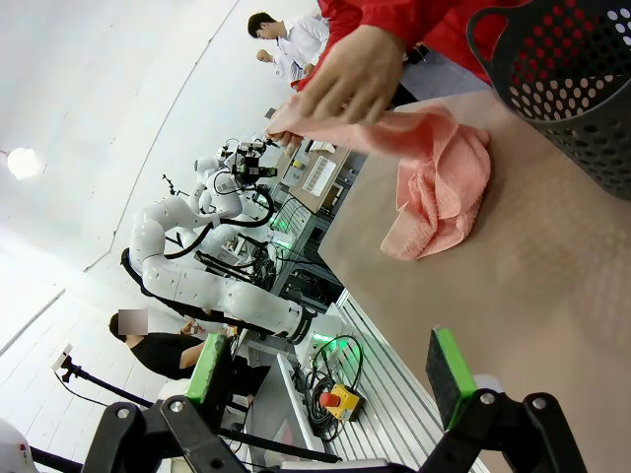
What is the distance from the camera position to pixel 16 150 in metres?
3.03

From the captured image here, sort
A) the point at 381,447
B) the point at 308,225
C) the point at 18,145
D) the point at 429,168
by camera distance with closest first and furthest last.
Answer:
1. the point at 429,168
2. the point at 381,447
3. the point at 308,225
4. the point at 18,145

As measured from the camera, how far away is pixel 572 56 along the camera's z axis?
33.7 centimetres

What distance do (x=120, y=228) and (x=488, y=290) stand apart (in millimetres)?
4099

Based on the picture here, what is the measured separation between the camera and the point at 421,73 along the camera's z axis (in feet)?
11.46

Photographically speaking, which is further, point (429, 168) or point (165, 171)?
point (165, 171)

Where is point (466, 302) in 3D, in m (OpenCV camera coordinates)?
(0.242, 0.095, 0.537)

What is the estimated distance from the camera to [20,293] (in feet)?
8.20

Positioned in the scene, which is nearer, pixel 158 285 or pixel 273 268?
pixel 158 285

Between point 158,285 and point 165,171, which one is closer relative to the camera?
point 158,285

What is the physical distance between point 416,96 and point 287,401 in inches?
127.05

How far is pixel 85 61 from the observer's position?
116.25 inches

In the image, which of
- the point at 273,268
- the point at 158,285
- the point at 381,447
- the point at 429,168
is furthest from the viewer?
the point at 273,268

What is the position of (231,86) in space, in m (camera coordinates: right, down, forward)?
(-0.906, -1.664, 3.484)

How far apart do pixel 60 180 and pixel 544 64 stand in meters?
4.45

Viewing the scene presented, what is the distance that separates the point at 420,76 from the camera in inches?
136.87

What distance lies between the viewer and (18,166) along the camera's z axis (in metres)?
3.10

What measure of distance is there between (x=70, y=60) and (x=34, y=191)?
1588 mm

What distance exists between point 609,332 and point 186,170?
3.94m

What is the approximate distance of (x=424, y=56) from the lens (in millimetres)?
3627

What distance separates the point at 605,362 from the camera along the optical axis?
0.932 ft

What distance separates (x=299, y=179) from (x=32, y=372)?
249.6 cm

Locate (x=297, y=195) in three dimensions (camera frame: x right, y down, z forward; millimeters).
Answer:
(-130, -319, 2400)
